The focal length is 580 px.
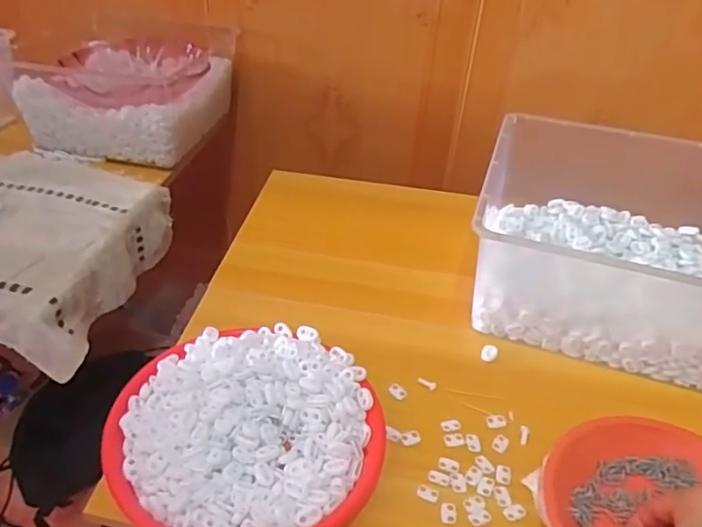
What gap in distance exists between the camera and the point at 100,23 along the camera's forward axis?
0.962 metres

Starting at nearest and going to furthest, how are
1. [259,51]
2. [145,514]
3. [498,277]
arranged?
[145,514] → [498,277] → [259,51]

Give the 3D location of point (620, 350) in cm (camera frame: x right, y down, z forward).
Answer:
(27.1, 9.0, 60.6)

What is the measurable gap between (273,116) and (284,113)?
2.0cm

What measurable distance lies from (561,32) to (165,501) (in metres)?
0.830

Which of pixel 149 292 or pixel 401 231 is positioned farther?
pixel 149 292

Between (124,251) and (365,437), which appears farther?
(124,251)

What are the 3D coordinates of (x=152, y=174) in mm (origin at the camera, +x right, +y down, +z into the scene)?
(-296, -131, 854)

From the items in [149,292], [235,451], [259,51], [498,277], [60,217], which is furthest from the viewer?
[149,292]

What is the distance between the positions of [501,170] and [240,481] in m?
0.517

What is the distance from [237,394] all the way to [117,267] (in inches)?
12.91

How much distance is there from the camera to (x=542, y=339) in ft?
2.057

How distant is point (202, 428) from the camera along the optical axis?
0.480m

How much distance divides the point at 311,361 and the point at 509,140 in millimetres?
398

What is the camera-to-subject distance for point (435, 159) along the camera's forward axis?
40.82 inches

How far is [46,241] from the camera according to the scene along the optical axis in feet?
2.314

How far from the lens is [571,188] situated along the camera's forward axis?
0.782m

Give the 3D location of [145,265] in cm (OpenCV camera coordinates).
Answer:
(-29.5, 0.4, 81.2)

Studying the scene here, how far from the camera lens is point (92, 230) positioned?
73.5cm

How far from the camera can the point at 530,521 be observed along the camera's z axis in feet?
1.563

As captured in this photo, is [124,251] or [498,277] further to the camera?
[124,251]

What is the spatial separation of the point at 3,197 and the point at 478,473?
0.688 metres

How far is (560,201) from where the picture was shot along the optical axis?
31.10 inches
